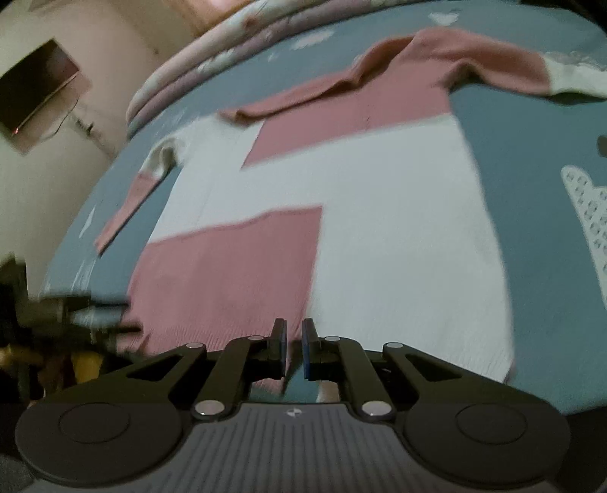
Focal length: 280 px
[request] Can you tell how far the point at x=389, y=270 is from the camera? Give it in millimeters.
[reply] 197 mm
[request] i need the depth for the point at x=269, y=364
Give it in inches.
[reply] 3.5 in
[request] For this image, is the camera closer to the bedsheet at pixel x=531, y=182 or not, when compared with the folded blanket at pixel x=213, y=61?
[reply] yes
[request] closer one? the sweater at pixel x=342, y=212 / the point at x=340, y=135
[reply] the sweater at pixel x=342, y=212
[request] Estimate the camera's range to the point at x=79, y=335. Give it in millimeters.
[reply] 219 mm
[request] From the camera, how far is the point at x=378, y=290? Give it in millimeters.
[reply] 194 mm
